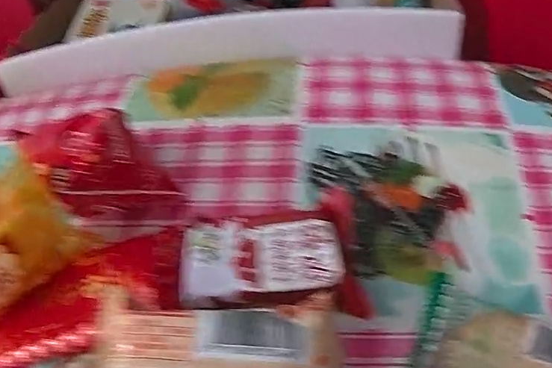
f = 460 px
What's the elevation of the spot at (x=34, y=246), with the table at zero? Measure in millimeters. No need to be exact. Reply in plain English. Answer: Its height is 35 millimetres.
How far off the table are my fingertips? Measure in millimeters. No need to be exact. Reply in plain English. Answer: The drop is 52 millimetres.
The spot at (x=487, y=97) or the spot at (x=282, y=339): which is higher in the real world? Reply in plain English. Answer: The spot at (x=282, y=339) is higher.
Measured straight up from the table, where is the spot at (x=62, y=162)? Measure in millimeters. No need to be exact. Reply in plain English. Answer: It's 44 millimetres up.
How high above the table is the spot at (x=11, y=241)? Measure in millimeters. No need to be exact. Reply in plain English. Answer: It's 45 millimetres up.
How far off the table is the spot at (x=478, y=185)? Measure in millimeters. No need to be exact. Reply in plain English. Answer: It's 0 millimetres up.
